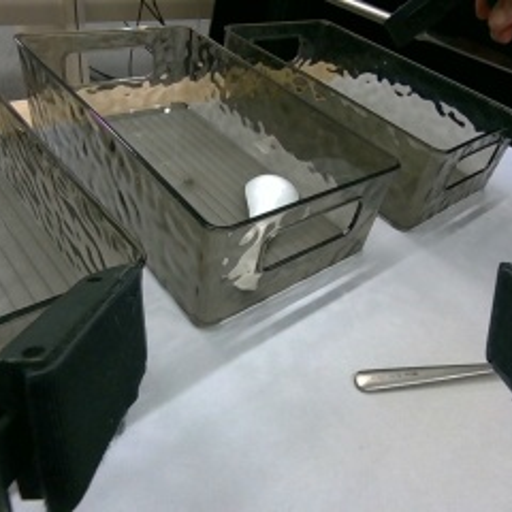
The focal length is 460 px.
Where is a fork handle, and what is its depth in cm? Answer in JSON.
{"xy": [421, 376], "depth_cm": 27.0}
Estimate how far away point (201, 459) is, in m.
0.214
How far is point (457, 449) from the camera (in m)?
0.243
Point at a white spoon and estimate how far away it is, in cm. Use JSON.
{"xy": [269, 197], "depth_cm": 34.4}
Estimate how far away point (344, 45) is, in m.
0.535
